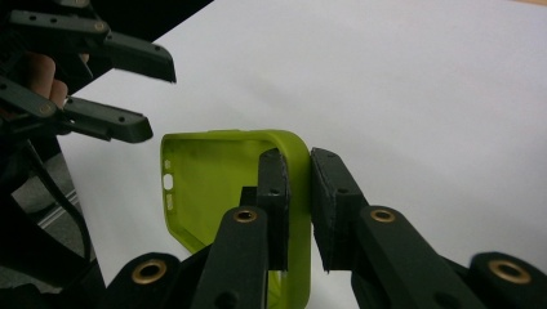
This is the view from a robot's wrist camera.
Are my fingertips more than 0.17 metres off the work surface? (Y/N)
N
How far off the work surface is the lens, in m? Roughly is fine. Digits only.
0.22
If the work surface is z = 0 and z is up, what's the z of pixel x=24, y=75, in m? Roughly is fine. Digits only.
0.15
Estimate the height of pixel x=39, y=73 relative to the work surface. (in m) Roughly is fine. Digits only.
0.14
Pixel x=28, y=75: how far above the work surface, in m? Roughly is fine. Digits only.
0.15
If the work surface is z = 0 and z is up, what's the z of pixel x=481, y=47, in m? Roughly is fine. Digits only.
0.00
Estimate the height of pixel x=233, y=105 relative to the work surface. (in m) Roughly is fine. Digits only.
0.00
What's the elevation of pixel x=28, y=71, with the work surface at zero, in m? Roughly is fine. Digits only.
0.15
